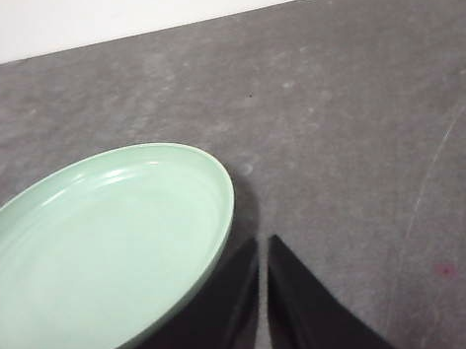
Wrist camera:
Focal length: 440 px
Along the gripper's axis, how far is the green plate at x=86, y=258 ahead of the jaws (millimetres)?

~157 millimetres.

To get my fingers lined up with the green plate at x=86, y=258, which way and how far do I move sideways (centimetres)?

12.2 centimetres left.

